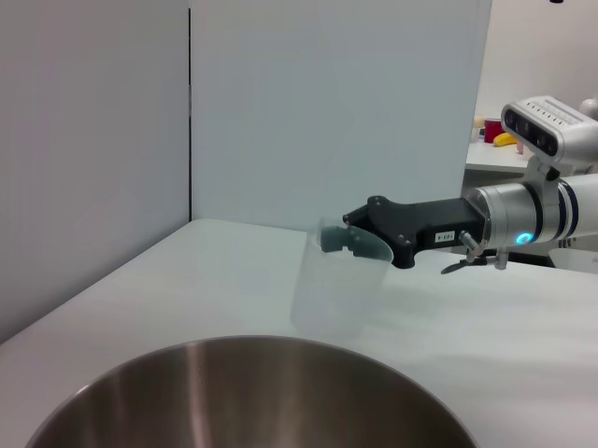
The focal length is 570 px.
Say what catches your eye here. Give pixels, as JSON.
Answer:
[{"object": "grain cup", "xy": [340, 277]}]

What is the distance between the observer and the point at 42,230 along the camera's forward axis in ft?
1.835

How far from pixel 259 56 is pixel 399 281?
362mm

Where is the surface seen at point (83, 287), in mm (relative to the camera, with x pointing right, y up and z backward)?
(-234, -68, -641)

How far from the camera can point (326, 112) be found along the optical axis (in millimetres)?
793

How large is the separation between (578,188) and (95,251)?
0.499m

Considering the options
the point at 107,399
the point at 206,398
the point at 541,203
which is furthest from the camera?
the point at 541,203

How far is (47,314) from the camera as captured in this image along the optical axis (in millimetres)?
583

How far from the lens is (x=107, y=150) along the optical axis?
0.646 metres

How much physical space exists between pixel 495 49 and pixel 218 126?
1.959 meters

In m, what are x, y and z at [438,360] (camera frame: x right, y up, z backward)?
(0.135, -0.125, -0.530)

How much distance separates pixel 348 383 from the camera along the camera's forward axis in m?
0.364

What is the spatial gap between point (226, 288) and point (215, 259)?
9.2cm

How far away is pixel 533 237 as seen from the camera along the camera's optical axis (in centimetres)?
49.2

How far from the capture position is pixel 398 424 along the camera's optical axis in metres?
0.340

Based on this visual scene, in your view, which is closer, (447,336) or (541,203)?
(541,203)

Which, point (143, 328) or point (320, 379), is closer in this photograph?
point (320, 379)

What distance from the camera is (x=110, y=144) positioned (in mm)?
651
